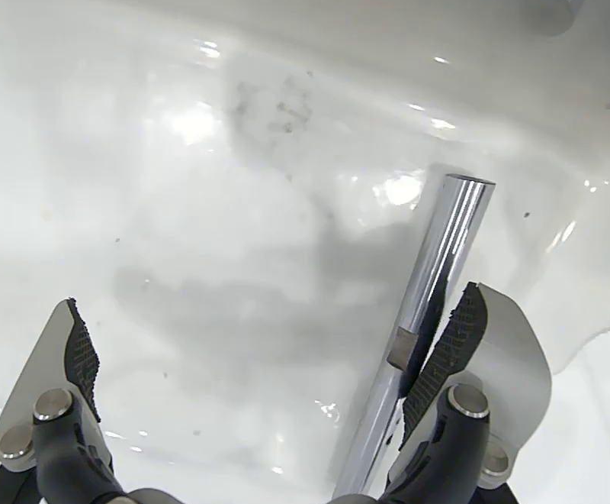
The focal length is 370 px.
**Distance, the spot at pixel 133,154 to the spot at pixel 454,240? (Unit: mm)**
Approximately 110mm.

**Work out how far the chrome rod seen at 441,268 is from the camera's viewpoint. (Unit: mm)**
Approximately 128mm.

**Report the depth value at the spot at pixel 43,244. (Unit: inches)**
Approximately 5.2in.

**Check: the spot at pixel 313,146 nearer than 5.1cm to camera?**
No.

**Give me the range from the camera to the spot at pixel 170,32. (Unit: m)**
Approximately 0.108m.

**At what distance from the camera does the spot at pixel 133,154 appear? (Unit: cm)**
Approximately 12.0cm.

